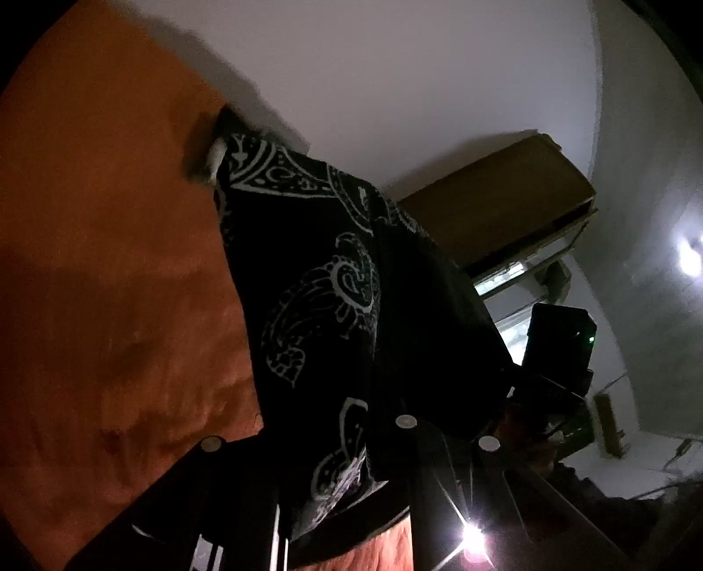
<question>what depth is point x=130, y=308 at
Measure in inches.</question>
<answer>It's roughly 8.5 inches from the lens.</answer>
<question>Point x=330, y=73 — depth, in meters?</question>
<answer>About 0.806 meters.</answer>
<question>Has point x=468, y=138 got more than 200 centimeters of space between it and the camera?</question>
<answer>no</answer>
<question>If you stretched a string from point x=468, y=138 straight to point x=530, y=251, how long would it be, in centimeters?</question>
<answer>My estimate is 71.3 centimeters.</answer>
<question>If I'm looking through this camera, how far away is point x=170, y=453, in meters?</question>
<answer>0.192 meters, roughly.</answer>
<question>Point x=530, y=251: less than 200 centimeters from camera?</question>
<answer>yes</answer>
